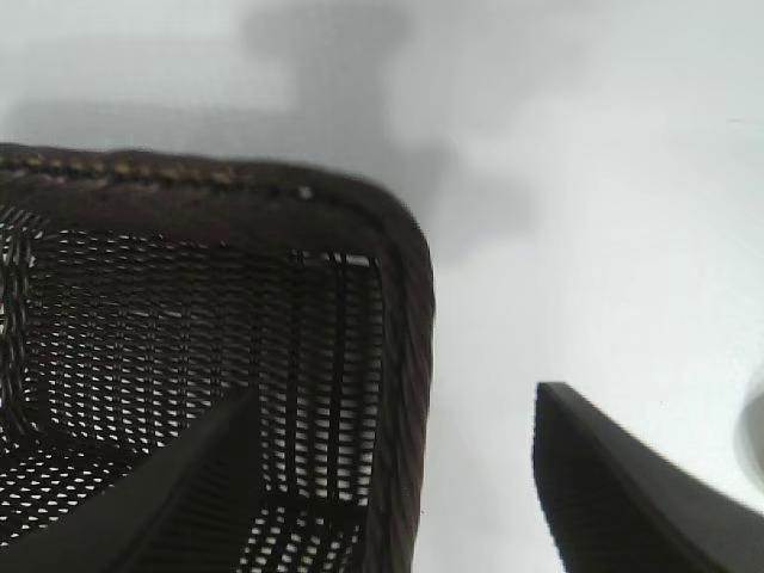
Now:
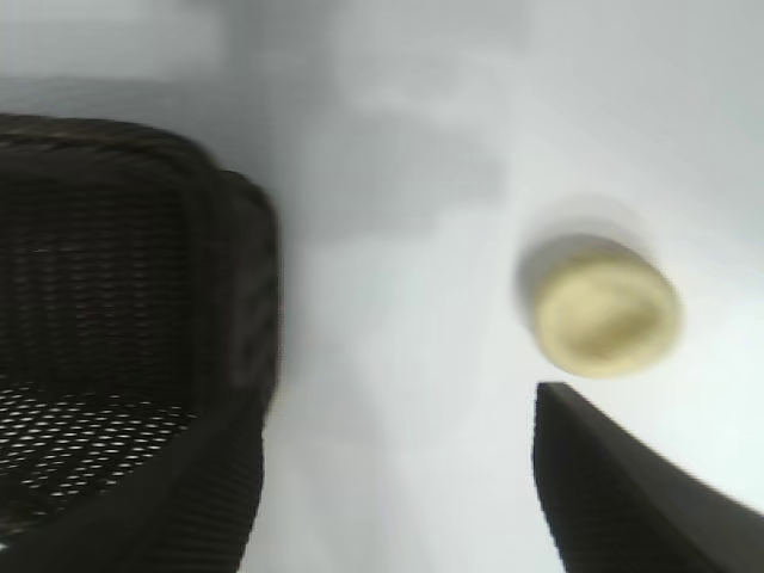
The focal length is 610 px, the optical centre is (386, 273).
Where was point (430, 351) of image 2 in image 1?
hidden
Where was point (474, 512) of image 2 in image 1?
out of view
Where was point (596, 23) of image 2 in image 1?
out of view
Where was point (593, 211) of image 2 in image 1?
out of view
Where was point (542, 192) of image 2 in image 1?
out of view
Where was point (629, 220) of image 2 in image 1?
out of view
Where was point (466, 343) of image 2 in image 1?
hidden
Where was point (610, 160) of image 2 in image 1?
out of view
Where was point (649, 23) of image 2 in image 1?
out of view
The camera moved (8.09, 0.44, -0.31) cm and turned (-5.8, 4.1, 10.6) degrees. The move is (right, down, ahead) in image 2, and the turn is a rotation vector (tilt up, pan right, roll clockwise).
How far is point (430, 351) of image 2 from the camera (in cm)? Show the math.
Same point in image 1: hidden, so can't triangulate
Depth ≈ 30.4 cm
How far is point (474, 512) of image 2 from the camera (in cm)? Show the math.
Same point in image 1: out of view, so can't triangulate
Depth ≈ 31.1 cm
